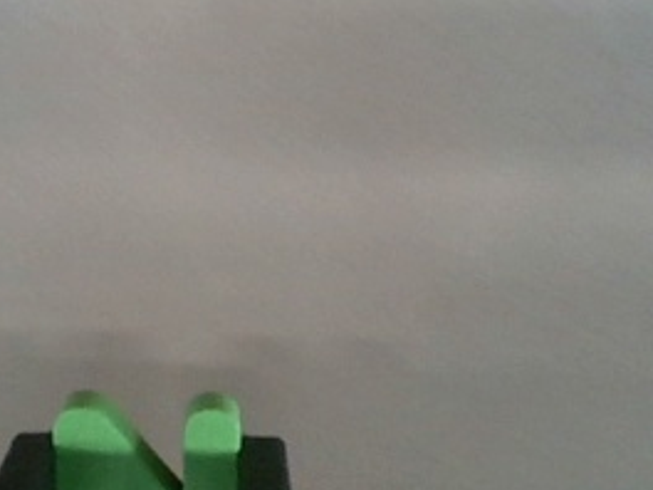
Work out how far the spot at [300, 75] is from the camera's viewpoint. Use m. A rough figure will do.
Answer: 0.18
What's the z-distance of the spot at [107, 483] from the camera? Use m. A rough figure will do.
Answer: 0.15
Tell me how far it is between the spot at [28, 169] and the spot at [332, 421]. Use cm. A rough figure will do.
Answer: 8
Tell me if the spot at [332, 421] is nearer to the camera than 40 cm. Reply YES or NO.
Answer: YES
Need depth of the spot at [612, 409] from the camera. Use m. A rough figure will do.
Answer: 0.20
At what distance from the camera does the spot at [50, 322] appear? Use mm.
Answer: 194
